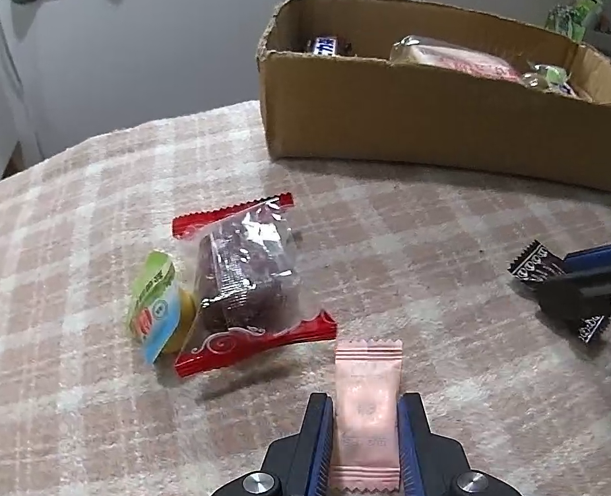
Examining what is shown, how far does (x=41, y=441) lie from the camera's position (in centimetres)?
12.0

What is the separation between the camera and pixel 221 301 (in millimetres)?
130

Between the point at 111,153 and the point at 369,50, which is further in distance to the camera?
the point at 369,50

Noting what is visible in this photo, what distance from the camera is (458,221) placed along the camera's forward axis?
19.4cm

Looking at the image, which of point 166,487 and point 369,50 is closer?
point 166,487

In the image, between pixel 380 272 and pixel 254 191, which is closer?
pixel 380 272

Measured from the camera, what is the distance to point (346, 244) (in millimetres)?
184

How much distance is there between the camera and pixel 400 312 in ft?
0.52

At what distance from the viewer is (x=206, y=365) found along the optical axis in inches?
5.00

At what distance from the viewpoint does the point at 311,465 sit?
3.18 inches

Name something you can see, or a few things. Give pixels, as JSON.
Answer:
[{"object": "checked-cloth counter", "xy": [10, 390]}]

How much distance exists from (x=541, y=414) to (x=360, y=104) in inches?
6.43

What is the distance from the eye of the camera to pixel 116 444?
4.78 inches

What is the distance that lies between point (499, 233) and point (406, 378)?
9.7 centimetres

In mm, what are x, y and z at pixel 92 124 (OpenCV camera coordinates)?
(-378, -223, 625)

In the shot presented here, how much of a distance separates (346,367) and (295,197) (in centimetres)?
10.5

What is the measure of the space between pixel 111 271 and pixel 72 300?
2.4 cm

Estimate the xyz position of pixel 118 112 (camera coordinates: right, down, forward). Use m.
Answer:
(-0.329, -0.241, 0.629)
